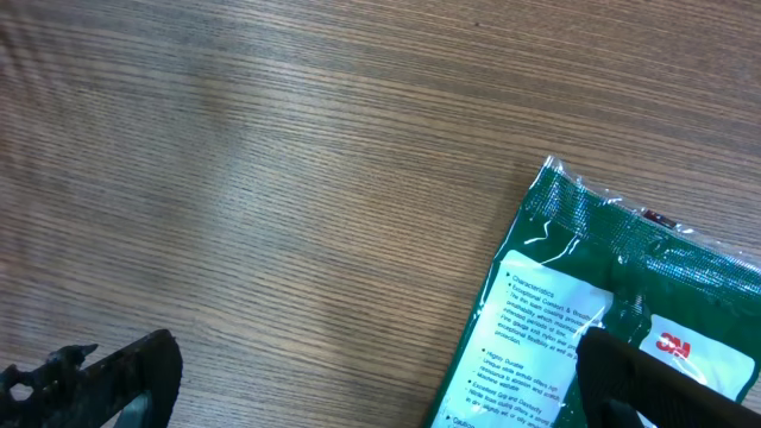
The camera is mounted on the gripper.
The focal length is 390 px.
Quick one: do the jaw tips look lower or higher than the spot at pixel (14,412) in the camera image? higher
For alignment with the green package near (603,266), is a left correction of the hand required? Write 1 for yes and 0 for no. 0
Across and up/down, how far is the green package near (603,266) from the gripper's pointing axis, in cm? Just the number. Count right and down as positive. (10.1, 2.5)
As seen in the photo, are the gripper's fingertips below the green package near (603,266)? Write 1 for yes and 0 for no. 1
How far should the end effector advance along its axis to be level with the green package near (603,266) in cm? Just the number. 7.6
